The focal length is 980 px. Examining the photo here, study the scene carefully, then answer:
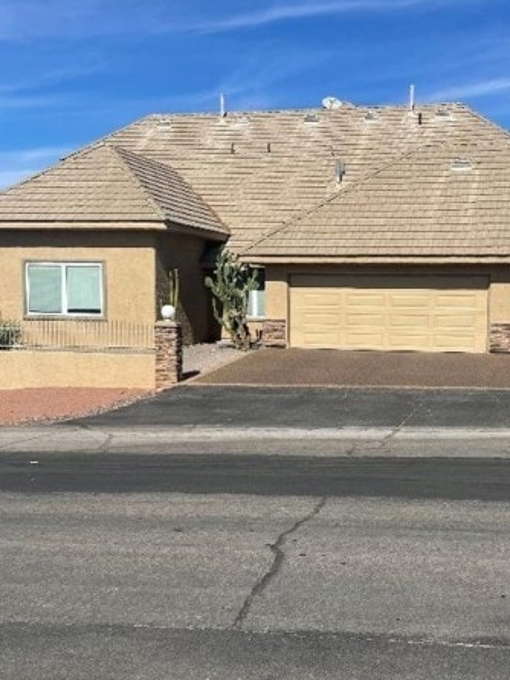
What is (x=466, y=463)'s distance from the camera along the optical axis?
40.1ft

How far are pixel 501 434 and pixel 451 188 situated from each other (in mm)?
13322

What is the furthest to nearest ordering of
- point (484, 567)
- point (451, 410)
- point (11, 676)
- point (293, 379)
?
point (293, 379), point (451, 410), point (484, 567), point (11, 676)

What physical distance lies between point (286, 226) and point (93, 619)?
2061 centimetres

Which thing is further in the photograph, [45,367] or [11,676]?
[45,367]

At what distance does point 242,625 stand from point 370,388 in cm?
1402

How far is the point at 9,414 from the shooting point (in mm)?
18183

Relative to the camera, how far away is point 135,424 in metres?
16.7

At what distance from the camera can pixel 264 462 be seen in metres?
12.8

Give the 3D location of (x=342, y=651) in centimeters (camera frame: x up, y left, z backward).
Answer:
(-181, -51, -559)

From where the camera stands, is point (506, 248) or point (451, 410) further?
point (506, 248)

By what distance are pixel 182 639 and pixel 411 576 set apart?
77.2 inches

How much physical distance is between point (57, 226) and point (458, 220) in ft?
33.7

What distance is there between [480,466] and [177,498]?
13.1 feet

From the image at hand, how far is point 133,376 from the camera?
20870mm

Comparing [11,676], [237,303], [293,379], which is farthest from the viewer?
[237,303]

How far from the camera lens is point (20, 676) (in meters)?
5.41

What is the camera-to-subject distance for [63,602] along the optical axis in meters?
6.67

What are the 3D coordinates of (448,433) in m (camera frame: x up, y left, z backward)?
(-1.45, -3.01, -15.04)

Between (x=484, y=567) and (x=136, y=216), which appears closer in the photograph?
(x=484, y=567)

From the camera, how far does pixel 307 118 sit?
3236 centimetres

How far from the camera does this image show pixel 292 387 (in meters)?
20.3

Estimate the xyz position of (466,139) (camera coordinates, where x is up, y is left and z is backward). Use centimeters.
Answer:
(596, -630, -2903)
